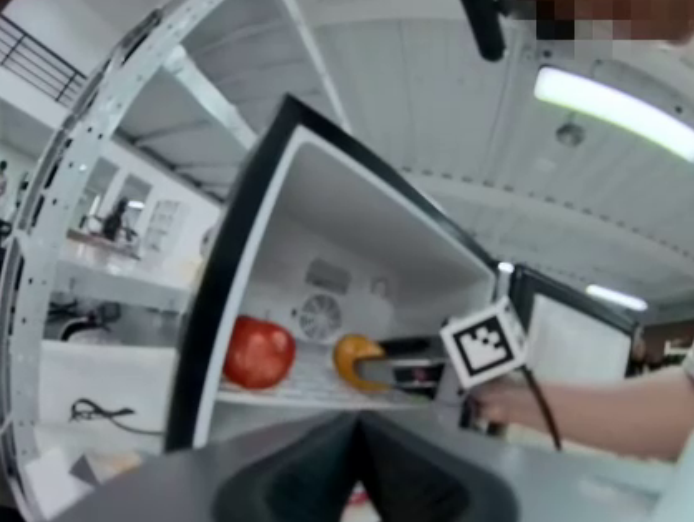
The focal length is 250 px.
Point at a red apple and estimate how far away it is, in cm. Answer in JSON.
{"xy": [261, 353], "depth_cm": 22.1}
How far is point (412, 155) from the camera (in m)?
2.449
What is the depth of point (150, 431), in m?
0.364
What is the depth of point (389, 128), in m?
2.161
